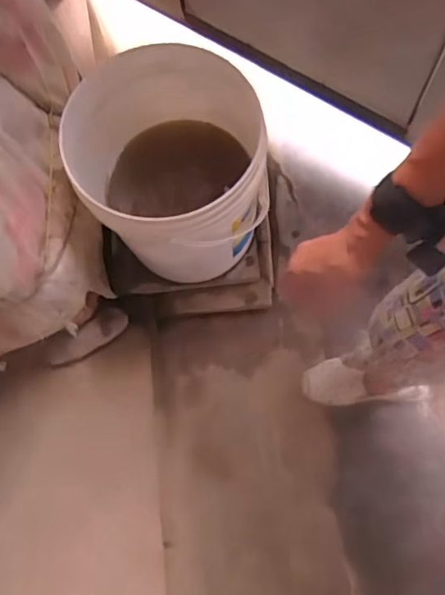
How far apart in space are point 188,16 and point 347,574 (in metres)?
1.15

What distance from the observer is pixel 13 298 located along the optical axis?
804 millimetres

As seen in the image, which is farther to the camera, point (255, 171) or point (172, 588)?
point (172, 588)

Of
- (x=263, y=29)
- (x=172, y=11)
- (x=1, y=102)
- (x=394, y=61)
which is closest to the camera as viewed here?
(x=1, y=102)

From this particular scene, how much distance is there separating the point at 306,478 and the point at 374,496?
0.14 meters

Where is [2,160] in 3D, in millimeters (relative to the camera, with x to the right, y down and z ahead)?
(-289, -182, 694)

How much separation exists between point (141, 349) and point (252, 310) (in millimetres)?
250

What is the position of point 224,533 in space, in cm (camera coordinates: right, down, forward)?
(0.4, 44.4, 109.5)

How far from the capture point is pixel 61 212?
880 mm

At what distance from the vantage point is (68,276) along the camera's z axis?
0.90 meters

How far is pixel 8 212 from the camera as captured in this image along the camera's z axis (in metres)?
0.71

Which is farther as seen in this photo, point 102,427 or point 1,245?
point 102,427

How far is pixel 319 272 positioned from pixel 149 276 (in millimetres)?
640

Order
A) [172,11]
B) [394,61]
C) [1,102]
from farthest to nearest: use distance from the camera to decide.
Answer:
[172,11] → [394,61] → [1,102]

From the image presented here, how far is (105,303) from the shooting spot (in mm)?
1087

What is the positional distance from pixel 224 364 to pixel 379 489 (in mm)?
376

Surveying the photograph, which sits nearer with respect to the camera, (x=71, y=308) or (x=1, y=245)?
(x=1, y=245)

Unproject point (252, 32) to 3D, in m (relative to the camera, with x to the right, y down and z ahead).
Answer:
(0.059, -0.540, 1.047)

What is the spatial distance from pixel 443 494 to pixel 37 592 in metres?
0.77

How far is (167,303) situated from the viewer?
1132 mm

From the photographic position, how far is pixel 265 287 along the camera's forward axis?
1.14 meters

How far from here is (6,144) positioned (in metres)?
0.70

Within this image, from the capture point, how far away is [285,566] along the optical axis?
1.08m
